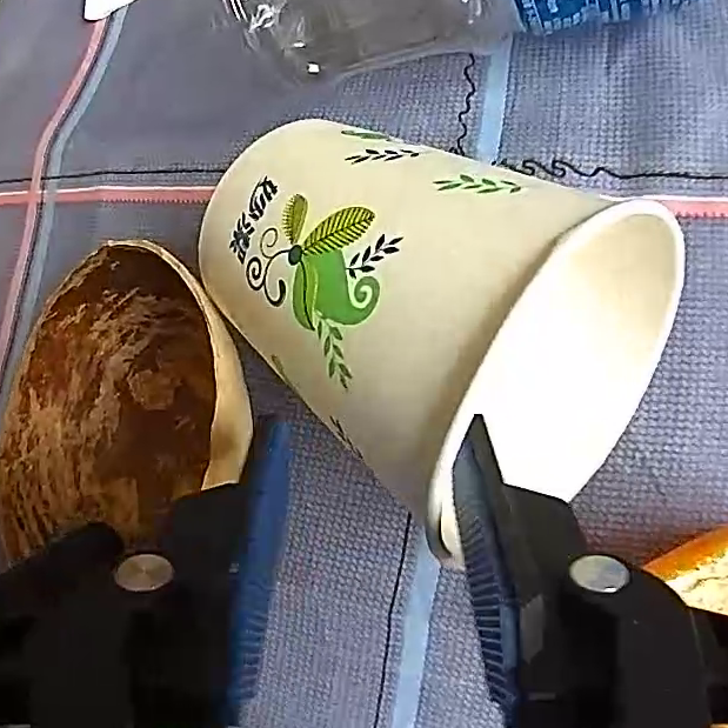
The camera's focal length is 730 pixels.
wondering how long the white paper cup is Approx. 9.8 cm
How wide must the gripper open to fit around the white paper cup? Approx. 6.0 cm
